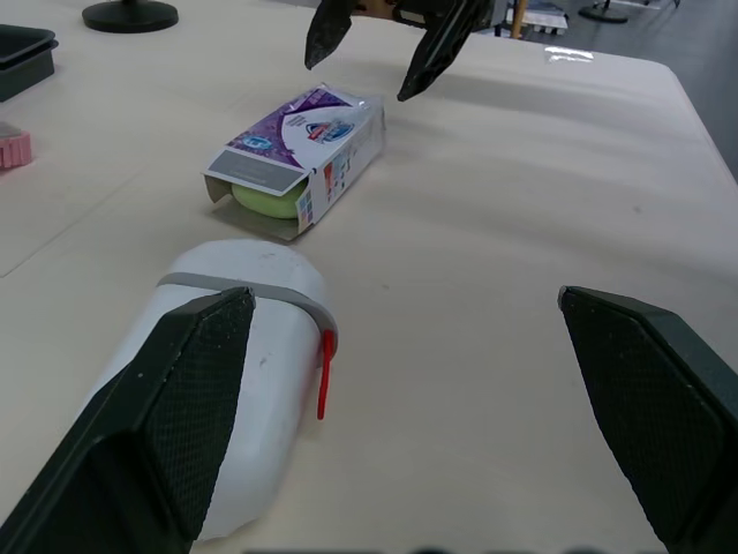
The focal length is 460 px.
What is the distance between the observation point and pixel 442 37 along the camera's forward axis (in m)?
0.273

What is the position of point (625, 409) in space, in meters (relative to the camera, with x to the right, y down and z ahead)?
(0.043, 0.022, 0.076)

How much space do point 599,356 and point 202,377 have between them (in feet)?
0.234

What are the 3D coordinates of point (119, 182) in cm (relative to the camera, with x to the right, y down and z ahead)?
(-15.5, -5.7, 27.6)

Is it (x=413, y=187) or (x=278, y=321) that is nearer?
(x=278, y=321)

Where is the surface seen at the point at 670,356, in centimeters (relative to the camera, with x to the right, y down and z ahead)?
(4.4, 1.2, 6.6)

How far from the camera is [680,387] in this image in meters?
0.063

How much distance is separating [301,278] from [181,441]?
10.2cm

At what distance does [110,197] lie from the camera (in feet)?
0.866

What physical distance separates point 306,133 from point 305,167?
0.117 ft

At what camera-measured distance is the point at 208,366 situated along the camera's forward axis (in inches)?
2.94

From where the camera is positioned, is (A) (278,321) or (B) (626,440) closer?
(B) (626,440)

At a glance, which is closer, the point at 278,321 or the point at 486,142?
the point at 278,321

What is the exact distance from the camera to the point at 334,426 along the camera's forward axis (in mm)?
166

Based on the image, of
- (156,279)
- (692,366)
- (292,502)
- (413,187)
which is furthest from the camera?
(413,187)

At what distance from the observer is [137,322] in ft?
0.499

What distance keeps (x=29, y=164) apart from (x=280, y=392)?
26.3 cm

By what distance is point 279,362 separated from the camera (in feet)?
0.478

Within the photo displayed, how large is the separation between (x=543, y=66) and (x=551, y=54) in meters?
0.049

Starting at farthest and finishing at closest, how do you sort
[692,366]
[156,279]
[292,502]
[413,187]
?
[413,187]
[156,279]
[292,502]
[692,366]

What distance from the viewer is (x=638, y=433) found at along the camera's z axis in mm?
72

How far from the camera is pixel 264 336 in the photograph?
0.492ft

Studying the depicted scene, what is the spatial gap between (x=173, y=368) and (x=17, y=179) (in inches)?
11.43
